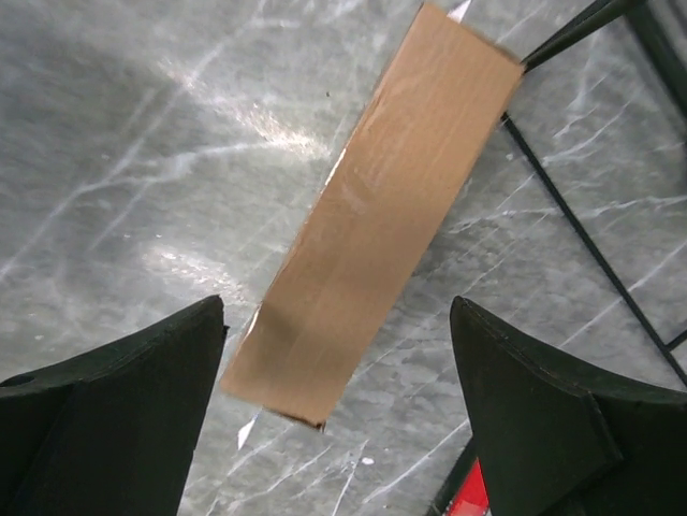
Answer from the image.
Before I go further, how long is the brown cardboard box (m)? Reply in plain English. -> Roughly 0.177m at its longest.
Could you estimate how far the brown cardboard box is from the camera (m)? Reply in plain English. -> That's 0.169m.
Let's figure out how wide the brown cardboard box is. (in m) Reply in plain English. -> 0.050m
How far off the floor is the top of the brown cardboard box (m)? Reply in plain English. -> It reaches 0.100m.
